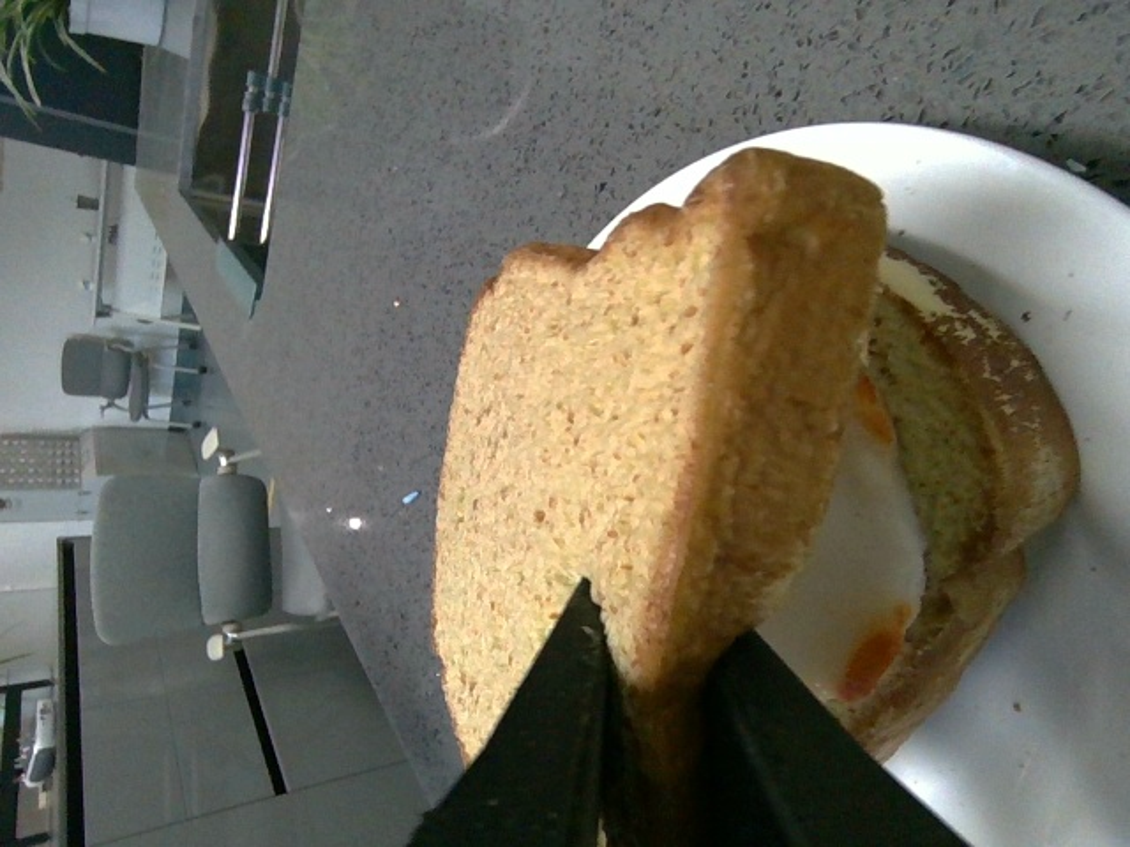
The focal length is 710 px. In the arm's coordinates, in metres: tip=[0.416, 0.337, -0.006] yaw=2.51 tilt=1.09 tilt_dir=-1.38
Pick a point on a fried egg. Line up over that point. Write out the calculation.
Fried egg: pixel (866, 549)
Where the gripper would land: (929, 568)
Error right in the picture ≈ 0.011 m, ignoring height (the point only appears left of the landing spot because of the viewpoint)
Error up in the picture ≈ 0.005 m
Picture right, in the arm's axes = (cos(yaw), sin(yaw)) = (cos(2.51), sin(2.51)) = (-0.807, 0.590)
Picture up, in the arm's axes = (-sin(yaw), cos(yaw)) = (-0.590, -0.807)
Move = error right × picture right + error up × picture up = 0.011 × (-0.807, 0.590) + 0.005 × (-0.590, -0.807) = (-0.012, 0.002) m
Goal = tip + move = (0.416, 0.337) + (-0.012, 0.002) = (0.404, 0.339) m
Length of the move = √((-0.012)² + 0.002²) = 0.012 m
Lined up to begin with (within 0.02 m)? 0.012 < 0.02, so yes
